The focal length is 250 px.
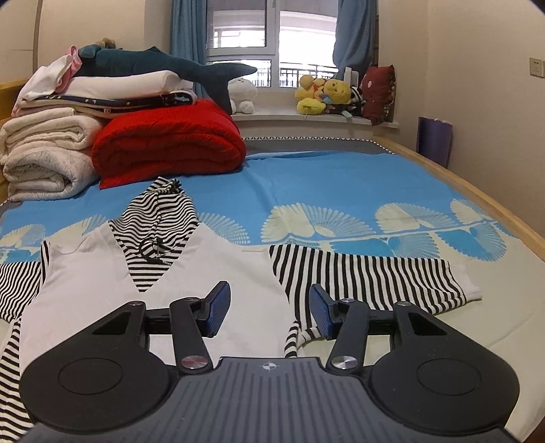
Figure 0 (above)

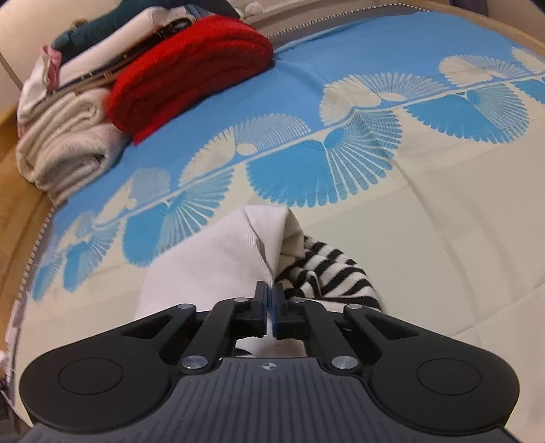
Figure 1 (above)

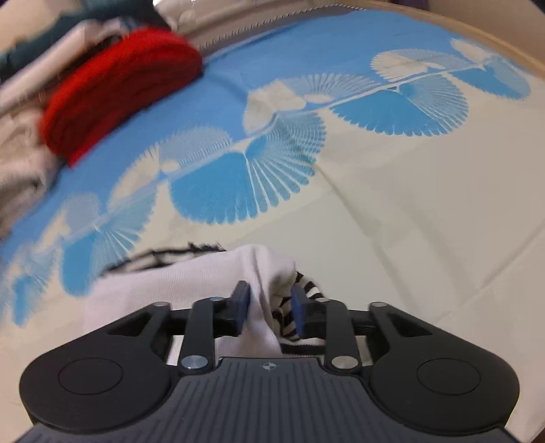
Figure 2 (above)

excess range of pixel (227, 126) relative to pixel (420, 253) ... 23cm
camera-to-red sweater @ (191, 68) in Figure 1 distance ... 62cm
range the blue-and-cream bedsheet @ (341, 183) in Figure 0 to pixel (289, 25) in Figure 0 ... 181cm
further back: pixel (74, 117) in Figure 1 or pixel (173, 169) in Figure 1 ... pixel (74, 117) in Figure 1
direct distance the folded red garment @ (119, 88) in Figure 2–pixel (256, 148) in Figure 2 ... 54cm
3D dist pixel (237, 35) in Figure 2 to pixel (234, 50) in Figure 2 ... 27cm
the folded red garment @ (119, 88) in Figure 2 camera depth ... 56cm
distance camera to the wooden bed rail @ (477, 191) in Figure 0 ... 71cm
